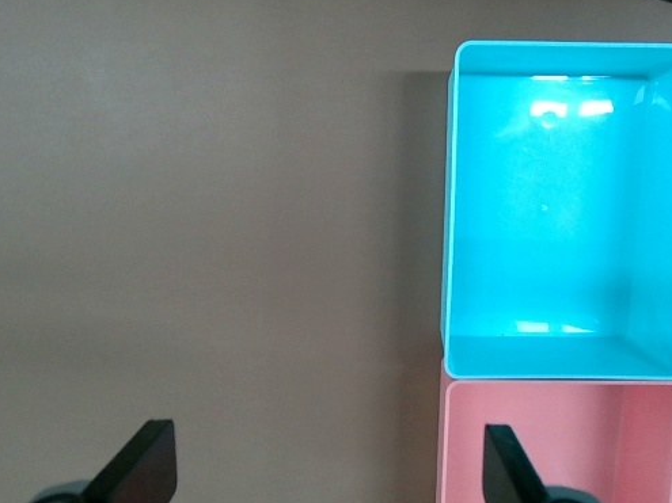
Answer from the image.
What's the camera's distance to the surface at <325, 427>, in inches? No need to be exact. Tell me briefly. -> The distance between the lens and the surface at <325, 427> is 25 in.
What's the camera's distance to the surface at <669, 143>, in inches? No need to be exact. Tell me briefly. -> The distance between the lens and the surface at <669, 143> is 20 in.
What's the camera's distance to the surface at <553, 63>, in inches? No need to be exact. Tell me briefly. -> The distance between the lens and the surface at <553, 63> is 20 in.
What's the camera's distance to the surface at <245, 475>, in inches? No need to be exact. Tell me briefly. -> The distance between the lens and the surface at <245, 475> is 26 in.
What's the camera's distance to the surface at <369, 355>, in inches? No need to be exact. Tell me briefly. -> The distance between the lens and the surface at <369, 355> is 24 in.
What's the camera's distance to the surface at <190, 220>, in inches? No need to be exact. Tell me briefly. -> The distance between the lens and the surface at <190, 220> is 24 in.
